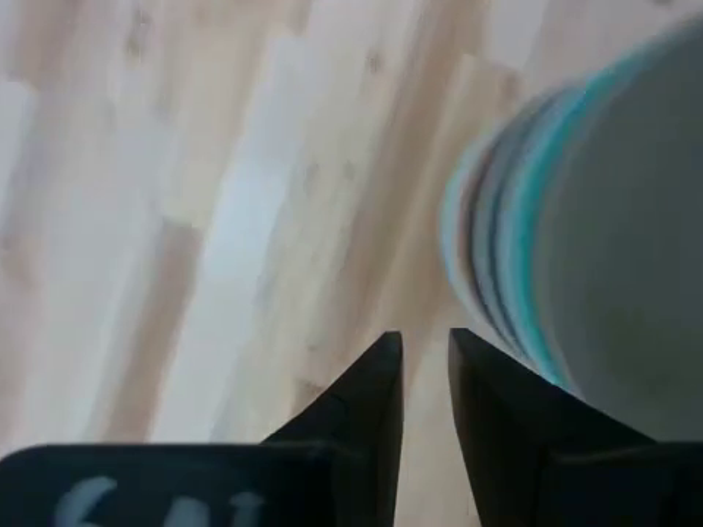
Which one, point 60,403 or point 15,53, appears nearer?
point 15,53

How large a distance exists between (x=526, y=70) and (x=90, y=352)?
372 millimetres

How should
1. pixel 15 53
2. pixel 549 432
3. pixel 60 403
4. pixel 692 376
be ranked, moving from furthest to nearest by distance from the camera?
pixel 60 403 → pixel 15 53 → pixel 692 376 → pixel 549 432

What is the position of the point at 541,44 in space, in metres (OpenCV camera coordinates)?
(0.136, -0.157, 0.331)

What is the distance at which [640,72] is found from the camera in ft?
0.411

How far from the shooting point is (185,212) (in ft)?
1.112

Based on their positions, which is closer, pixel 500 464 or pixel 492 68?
pixel 500 464

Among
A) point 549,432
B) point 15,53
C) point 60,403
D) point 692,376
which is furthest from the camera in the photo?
point 60,403

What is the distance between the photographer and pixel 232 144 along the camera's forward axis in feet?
1.099

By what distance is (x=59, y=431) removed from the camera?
1.162 feet

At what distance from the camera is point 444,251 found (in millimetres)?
343

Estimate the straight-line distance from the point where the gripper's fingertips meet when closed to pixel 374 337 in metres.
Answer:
0.245

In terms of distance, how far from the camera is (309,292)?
13.66 inches

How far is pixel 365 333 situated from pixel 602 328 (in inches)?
8.92

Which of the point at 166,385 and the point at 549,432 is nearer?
the point at 549,432

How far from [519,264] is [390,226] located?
192 mm

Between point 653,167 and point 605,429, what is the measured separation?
10.3 centimetres

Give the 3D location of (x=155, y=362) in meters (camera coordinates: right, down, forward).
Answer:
(-0.141, 0.072, 0.350)

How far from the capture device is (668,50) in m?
0.123

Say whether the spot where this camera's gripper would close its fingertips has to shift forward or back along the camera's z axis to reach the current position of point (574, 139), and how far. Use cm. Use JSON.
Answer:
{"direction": "forward", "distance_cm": 2.4}

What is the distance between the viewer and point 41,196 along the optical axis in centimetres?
33.6

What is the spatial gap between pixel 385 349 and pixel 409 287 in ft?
0.843

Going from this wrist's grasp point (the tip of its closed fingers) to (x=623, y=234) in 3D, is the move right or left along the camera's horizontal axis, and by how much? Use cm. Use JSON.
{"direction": "right", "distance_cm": 6.4}

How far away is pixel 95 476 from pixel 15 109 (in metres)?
0.377

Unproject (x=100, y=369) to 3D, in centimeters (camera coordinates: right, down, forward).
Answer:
(-18.0, 7.7, 35.0)

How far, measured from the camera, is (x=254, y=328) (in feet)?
1.145

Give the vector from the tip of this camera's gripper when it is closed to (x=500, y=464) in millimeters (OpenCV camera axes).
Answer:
(6, 11, -38)
